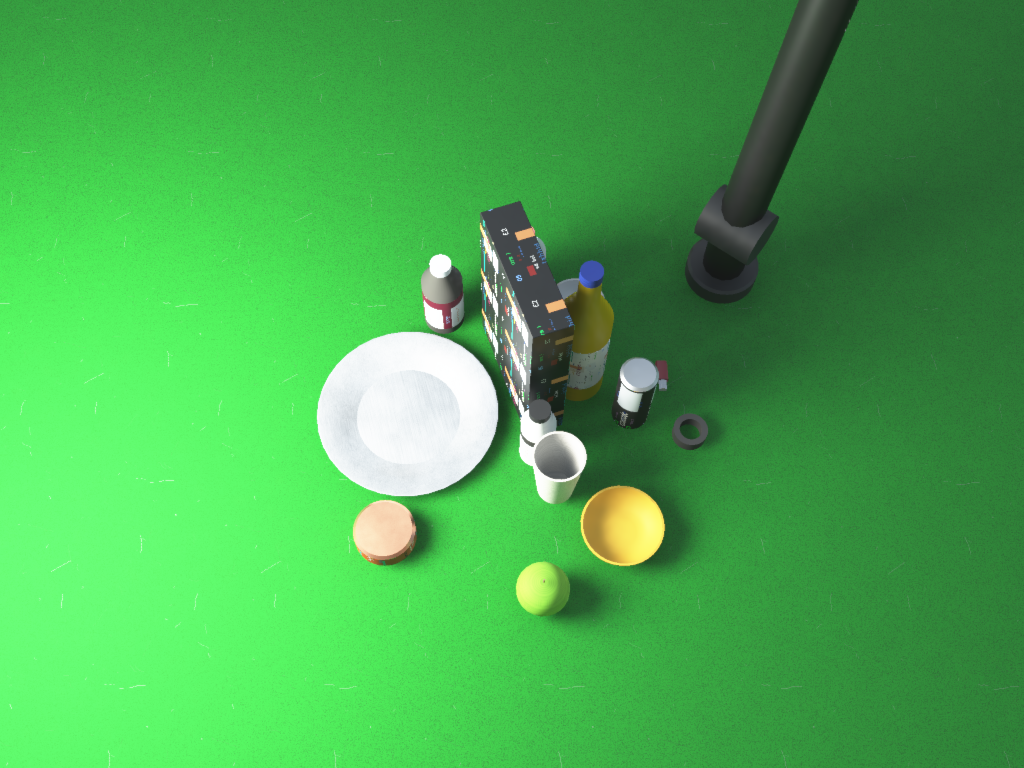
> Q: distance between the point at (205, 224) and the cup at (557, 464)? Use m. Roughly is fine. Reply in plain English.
I'd say 0.7 metres.
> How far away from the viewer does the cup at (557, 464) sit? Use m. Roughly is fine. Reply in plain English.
About 1.6 metres from the camera.
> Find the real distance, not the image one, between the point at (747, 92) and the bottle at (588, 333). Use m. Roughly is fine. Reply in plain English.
Looks like 0.7 metres.
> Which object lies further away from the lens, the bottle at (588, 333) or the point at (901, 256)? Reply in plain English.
The point at (901, 256) is farther.
